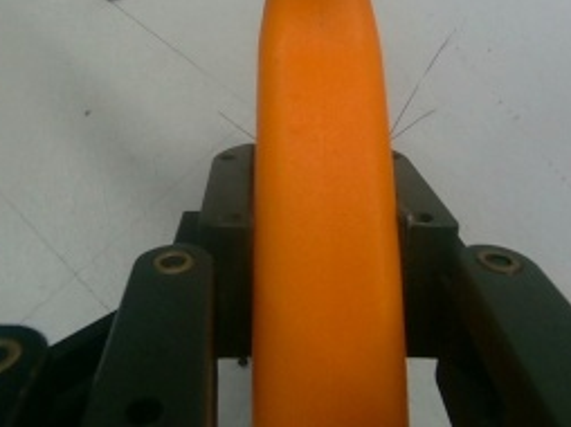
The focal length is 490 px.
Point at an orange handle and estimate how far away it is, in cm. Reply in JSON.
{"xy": [327, 275], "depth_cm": 7.3}
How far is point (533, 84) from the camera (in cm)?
21.3
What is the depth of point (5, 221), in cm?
17.6
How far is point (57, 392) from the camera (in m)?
0.062
